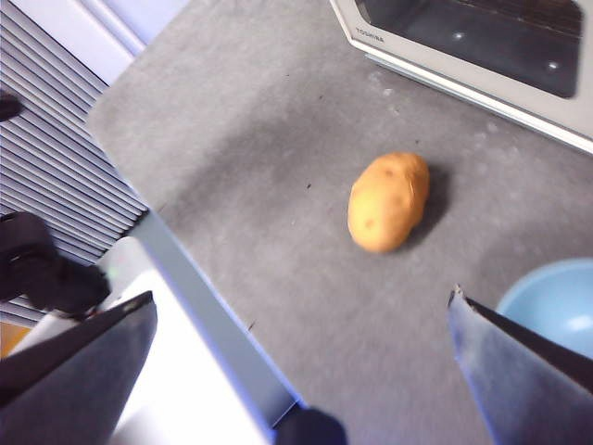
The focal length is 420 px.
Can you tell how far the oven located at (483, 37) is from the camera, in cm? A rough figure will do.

Approx. 32 centimeters

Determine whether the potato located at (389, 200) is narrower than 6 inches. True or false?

True

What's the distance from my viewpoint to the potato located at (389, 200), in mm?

Approx. 351 millimeters

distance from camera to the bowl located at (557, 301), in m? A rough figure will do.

Approx. 0.29 meters

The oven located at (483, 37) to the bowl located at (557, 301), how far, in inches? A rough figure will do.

Approx. 8 inches

